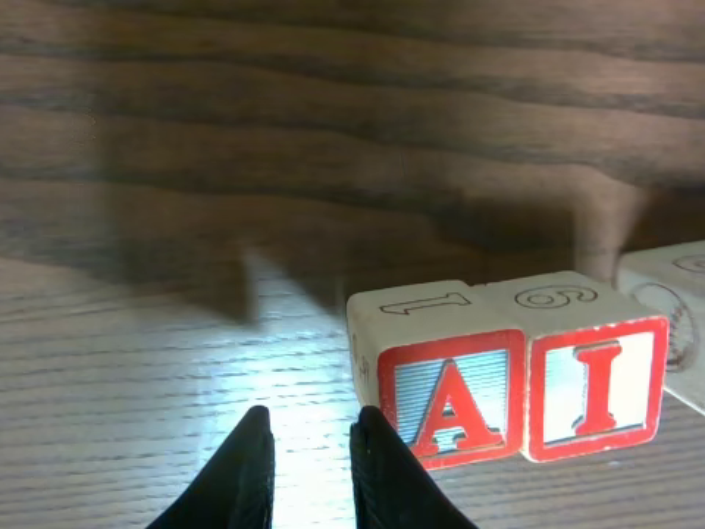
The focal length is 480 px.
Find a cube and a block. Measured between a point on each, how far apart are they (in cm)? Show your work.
Cube: pixel (597, 335), depth ~ 9.3 cm
Block: pixel (438, 347), depth ~ 8.9 cm
Offset across the image ~ 3.2 cm
Depth offset = 9.3 - 8.9 = 0.4 cm
Straight-line distance = sqrt(offset across the image**2 + depth offset**2) = sqrt(3.2**2 + 0.4**2) = 3.2 cm
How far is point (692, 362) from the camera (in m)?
0.101
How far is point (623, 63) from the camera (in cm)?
10.8
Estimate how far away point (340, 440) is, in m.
0.127
